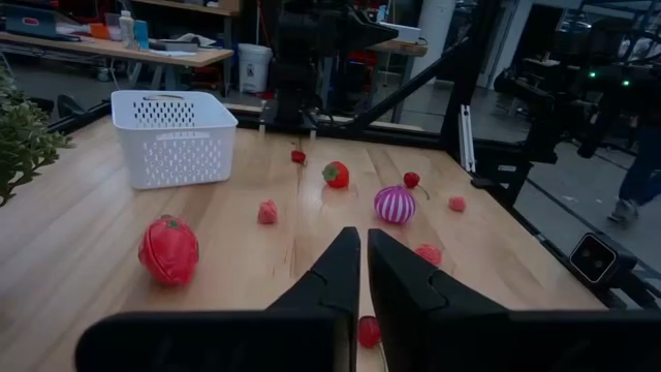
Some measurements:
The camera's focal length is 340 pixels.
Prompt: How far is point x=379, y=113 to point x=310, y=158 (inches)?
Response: 8.4

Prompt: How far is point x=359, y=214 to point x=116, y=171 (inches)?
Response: 13.7

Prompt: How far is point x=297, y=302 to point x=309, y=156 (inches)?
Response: 22.2

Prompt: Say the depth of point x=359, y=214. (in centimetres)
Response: 45.9

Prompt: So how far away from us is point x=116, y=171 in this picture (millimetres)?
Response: 466

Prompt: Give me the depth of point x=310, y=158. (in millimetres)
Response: 609

